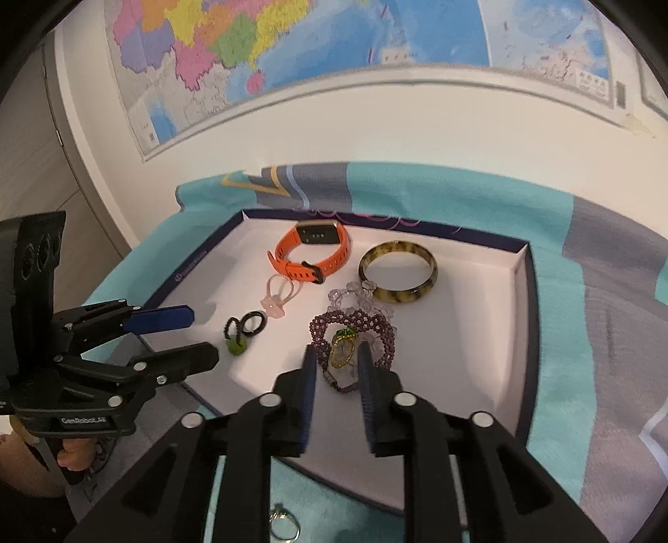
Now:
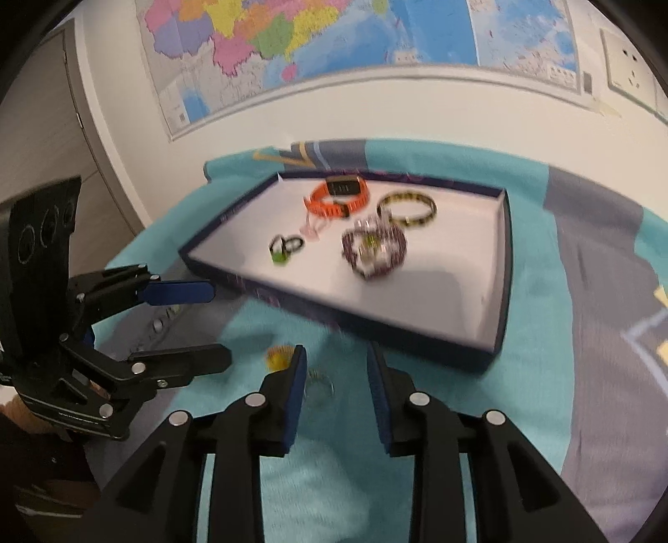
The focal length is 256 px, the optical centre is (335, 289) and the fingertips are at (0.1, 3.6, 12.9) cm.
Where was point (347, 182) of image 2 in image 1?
[322, 228]
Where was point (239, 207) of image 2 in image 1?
[197, 261]
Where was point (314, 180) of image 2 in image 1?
[283, 222]
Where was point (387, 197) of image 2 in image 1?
[373, 249]
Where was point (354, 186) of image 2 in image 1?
[330, 234]
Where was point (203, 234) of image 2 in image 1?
[158, 295]
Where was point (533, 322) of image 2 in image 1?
[551, 438]
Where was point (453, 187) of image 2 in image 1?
[458, 236]
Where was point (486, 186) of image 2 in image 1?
[501, 236]
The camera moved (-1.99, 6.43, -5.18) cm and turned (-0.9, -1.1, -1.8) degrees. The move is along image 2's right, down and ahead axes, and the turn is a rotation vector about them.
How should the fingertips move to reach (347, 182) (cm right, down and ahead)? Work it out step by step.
Match in image 1: (322, 228)
Lens distortion: too large to triangulate
Estimated depth ≈ 28.0 cm
Right of the camera ≈ 1.4 cm
Down from the camera ≈ -12.4 cm
From the fingertips = (right, down, depth) - fingertips = (1.4, -12.4, 28.0) - (0.1, 3.6, 12.9) = (1.3, -16.0, 15.1) cm
Is that point where the fingertips would close? no
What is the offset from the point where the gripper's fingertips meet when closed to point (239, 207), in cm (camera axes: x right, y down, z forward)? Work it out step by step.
Match in image 1: (197, 261)
Lens distortion: too large to triangulate
Estimated depth ≈ 29.7 cm
Right of the camera ≈ -12.1 cm
Down from the camera ≈ -10.3 cm
From the fingertips = (right, down, depth) - fingertips = (-12.1, -10.3, 29.7) - (0.1, 3.6, 12.9) = (-12.2, -13.9, 16.8) cm
Is that point where the fingertips would close? no
